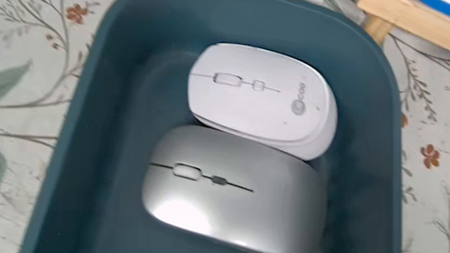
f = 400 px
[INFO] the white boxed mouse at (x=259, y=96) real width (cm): 5.4
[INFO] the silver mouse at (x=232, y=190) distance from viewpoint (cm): 22.2
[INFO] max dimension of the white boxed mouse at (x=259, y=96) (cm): 9.4
